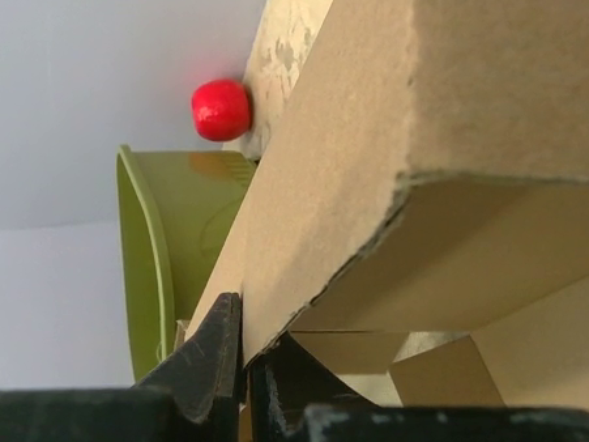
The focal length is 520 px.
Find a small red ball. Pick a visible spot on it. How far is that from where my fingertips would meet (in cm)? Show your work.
Where the fingertips would meet: at (245, 306), depth ≈ 14.9 cm
Small red ball: at (221, 109), depth ≈ 61.0 cm
Ahead = object depth − fingertip depth = 61.0 − 14.9 = 46.1 cm
Right of the fingertips ≈ -3.3 cm
Down from the fingertips ≈ -17.8 cm
Straight-line distance = √(ahead² + right² + down²) = √(46.1² + (-3.3)² + (-17.8)²) = 49.5 cm
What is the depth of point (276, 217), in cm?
11.3
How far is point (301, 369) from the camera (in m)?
0.090
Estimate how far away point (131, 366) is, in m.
0.778
